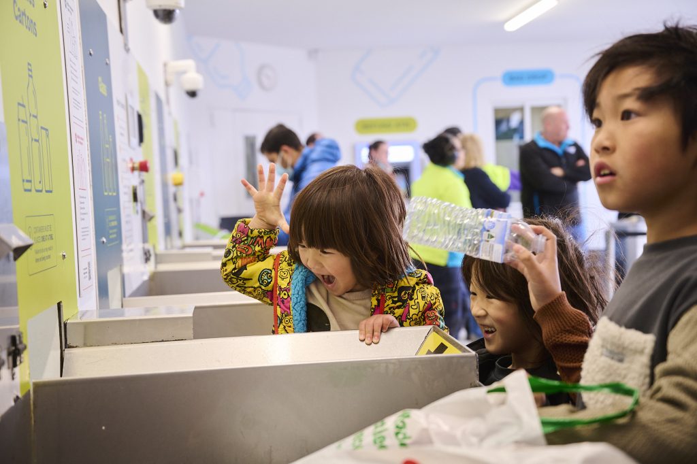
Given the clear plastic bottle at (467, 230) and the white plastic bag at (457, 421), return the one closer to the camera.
the white plastic bag

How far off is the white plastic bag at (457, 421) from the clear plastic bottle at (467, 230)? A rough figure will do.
42 centimeters

